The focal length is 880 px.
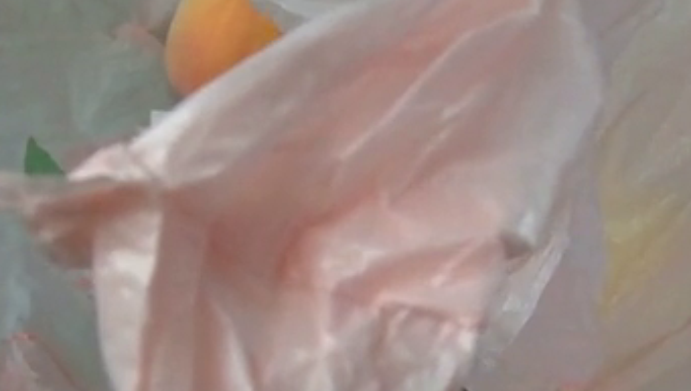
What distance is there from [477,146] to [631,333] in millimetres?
192

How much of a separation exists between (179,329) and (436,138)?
3.4 centimetres

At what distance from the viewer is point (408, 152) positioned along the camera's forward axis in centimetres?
9.7

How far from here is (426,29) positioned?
3.87 inches

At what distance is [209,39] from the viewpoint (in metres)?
0.323

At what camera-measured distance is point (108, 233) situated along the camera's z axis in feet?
0.306

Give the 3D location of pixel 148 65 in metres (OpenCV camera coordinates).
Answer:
(-0.077, -0.051, 0.358)

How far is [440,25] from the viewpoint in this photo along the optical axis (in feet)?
0.324

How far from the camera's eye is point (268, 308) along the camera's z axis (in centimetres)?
9.3

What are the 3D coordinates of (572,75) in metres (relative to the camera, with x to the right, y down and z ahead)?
(0.026, -0.014, 0.099)

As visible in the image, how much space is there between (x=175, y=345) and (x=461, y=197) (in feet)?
0.109

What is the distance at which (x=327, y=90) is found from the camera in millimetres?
96

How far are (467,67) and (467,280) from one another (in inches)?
0.97

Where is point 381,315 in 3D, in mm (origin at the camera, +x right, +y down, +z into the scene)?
(4, 12, 90)

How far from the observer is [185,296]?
9.1cm

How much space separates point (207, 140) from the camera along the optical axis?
93 millimetres

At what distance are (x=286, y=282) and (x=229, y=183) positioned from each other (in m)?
0.012

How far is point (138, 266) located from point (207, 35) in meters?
0.243
